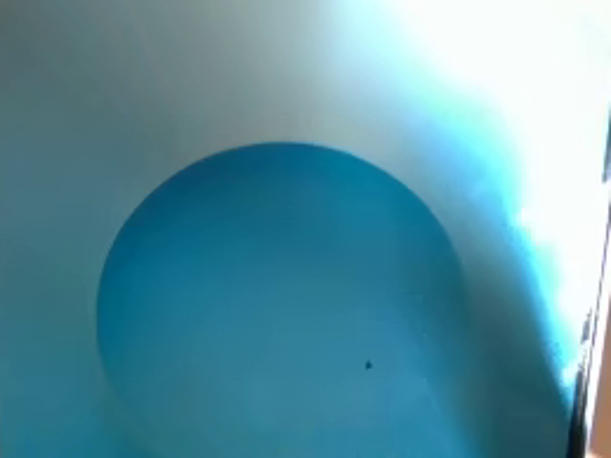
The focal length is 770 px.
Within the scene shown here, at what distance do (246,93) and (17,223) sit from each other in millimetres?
28

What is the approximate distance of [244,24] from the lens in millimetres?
75

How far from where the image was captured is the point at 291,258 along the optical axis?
81 millimetres

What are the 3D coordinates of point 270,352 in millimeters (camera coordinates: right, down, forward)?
(-4, 14, 83)

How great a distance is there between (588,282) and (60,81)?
0.059 m

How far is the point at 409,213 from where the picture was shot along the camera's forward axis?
8.0cm

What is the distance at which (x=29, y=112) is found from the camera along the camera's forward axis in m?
0.076

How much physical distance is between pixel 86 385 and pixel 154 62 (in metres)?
0.036

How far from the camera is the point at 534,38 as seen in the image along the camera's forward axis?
7.5cm

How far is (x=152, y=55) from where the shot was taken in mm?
75

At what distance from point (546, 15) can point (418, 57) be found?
13mm

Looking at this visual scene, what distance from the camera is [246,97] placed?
7.6 centimetres

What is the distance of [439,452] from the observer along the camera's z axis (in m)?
0.086

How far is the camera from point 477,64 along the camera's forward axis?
0.076 m

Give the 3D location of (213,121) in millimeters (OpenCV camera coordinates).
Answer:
(-9, -11, 77)

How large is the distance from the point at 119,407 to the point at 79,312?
1.2 centimetres

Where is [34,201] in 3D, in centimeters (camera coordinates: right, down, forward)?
(-2.8, -0.3, 7.9)
